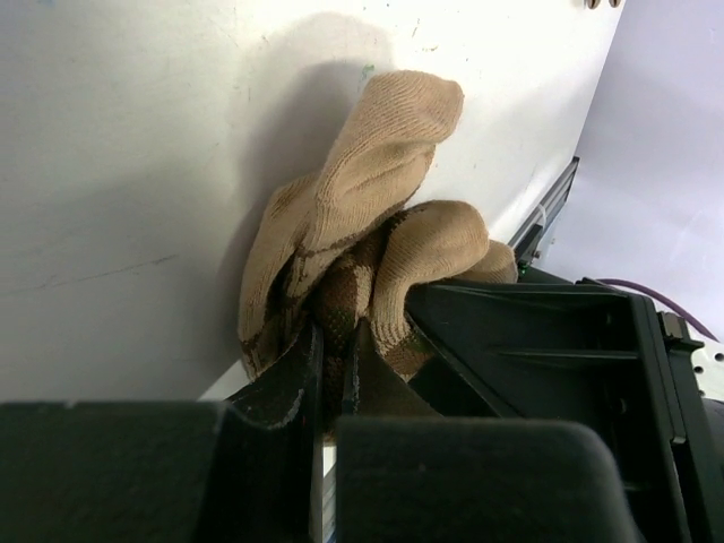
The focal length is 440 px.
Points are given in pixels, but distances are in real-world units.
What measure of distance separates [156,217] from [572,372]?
0.135m

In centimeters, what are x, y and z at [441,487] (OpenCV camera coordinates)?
(0.6, 1.5, 3.0)

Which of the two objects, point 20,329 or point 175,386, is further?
point 175,386

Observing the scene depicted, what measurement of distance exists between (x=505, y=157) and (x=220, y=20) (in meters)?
0.263

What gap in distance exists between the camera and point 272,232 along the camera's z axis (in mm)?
116

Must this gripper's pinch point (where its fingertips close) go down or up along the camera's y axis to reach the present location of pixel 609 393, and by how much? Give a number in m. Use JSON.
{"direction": "down", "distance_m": 0.022}

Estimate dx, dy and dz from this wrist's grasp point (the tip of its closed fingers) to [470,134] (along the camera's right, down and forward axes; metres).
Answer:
(0.065, -0.094, 0.090)

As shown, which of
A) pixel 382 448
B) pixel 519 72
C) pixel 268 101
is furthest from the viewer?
pixel 519 72

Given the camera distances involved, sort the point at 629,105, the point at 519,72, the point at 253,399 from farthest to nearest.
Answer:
the point at 629,105 > the point at 519,72 > the point at 253,399

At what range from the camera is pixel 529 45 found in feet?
0.881

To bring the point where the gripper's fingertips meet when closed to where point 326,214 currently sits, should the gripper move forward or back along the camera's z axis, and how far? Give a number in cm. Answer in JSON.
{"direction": "back", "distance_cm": 4.6}

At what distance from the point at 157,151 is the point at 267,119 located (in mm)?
32

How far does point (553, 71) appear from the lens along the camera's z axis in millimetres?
341

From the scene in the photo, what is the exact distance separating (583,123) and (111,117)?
631mm

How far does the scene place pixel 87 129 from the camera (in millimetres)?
79

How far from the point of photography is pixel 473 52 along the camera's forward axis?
0.203 meters

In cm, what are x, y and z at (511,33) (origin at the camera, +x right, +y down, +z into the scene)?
(8.1, -12.9, 23.5)

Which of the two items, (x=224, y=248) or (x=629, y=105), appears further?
(x=629, y=105)

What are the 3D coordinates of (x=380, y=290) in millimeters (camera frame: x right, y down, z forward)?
(7, 5, 142)

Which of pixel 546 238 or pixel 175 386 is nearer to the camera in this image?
pixel 175 386

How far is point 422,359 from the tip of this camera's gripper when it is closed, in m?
0.032

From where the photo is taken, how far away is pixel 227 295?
0.128 meters

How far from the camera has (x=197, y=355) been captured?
12.6 centimetres

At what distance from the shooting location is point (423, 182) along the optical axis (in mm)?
213

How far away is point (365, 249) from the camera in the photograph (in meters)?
0.143

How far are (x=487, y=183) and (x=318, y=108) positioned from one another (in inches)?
7.91
